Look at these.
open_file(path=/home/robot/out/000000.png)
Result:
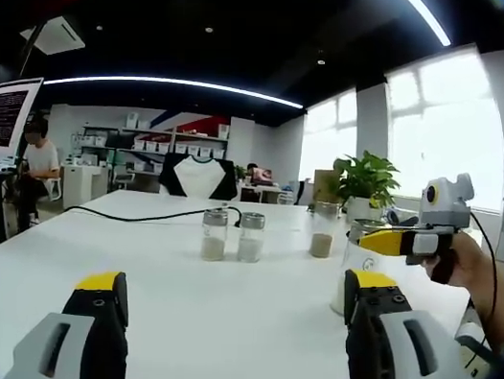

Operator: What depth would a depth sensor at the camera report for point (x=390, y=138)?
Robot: About 7 feet
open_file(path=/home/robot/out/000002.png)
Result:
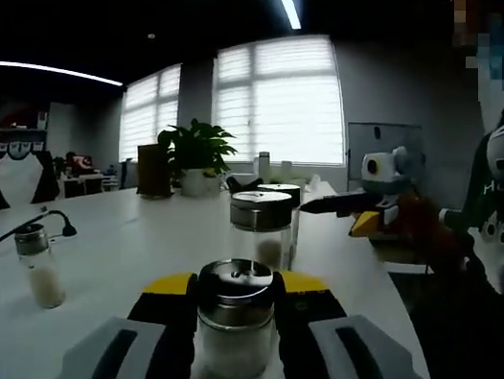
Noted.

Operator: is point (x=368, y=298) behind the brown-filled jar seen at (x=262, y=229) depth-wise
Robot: Yes
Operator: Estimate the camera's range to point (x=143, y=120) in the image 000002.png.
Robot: About 10 feet
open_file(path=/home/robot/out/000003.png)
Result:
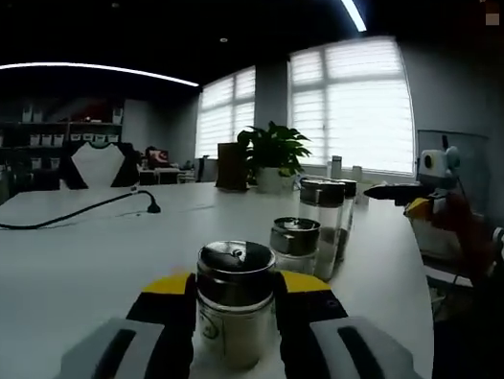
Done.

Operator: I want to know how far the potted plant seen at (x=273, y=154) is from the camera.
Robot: About 3 feet
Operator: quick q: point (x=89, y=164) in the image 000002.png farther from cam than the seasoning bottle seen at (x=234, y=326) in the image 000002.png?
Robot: Yes
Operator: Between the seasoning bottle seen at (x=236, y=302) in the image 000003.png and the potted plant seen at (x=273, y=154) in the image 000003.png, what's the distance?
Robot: About 3 feet
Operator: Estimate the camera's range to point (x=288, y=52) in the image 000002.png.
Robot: About 7 feet
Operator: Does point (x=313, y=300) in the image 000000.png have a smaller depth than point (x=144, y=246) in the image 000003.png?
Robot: Yes
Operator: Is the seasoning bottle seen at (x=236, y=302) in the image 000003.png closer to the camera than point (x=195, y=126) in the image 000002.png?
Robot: Yes
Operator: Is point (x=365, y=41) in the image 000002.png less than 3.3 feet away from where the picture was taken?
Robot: No
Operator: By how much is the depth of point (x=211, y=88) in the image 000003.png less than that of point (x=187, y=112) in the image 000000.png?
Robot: 3 feet
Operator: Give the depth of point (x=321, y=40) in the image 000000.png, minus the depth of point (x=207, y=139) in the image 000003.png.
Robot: -7 feet
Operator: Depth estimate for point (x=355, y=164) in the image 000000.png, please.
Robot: About 3 feet
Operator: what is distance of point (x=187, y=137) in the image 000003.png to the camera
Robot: About 14 feet
